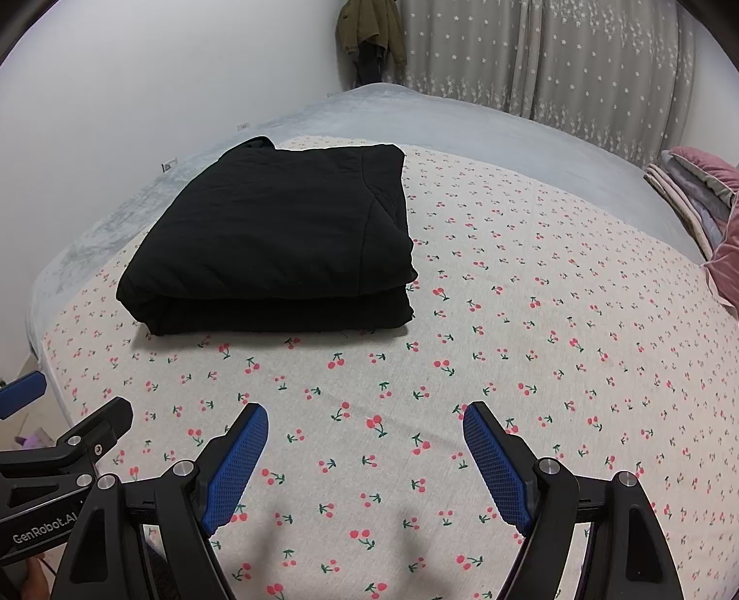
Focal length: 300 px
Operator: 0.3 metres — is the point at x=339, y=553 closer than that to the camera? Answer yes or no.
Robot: yes
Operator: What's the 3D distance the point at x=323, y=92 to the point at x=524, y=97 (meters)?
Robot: roughly 1.37 metres
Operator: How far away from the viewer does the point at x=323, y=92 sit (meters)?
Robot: roughly 1.71 metres
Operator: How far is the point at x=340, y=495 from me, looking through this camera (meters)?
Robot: roughly 0.15 metres
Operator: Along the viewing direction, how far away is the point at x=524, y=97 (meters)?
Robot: roughly 1.52 metres
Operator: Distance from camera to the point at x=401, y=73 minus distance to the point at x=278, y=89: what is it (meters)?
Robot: roughly 0.38 metres
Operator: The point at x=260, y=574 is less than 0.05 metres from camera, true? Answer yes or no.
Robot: no
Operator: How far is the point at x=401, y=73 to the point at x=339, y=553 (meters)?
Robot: roughly 2.51 metres
